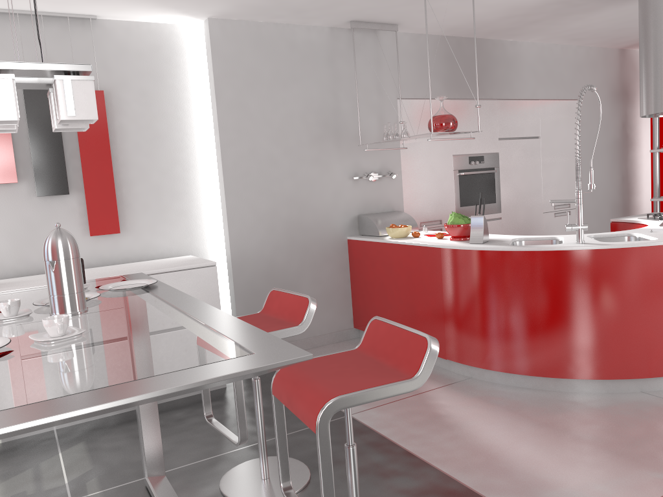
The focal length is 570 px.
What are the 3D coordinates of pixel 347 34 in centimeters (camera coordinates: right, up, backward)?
(13, 177, -475)

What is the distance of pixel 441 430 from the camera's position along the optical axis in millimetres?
3048

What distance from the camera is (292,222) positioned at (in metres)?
4.61

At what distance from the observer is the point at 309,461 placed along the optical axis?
9.24ft

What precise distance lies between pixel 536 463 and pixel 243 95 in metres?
3.17

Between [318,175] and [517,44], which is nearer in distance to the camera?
[318,175]

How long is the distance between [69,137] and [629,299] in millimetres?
3718

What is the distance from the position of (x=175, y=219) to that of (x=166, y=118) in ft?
2.47

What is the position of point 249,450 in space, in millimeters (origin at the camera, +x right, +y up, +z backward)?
(-426, -1048, -2984)

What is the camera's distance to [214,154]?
447 cm

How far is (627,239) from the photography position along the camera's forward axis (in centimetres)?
370

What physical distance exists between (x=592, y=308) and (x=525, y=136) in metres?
2.98

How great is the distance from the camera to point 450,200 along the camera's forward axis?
5401 millimetres

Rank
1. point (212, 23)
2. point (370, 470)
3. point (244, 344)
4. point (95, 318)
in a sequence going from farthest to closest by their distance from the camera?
point (212, 23) → point (370, 470) → point (95, 318) → point (244, 344)

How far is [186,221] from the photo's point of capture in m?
4.40

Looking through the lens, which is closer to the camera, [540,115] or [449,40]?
[449,40]

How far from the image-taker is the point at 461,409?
3294 mm

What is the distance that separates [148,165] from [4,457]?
2110mm

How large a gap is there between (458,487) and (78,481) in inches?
71.1

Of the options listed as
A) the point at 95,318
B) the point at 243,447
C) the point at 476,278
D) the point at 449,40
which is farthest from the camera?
the point at 449,40

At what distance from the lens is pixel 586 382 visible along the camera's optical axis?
3391mm

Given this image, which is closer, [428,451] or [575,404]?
[428,451]

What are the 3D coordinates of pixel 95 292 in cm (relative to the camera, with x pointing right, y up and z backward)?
(-90, -17, -218)
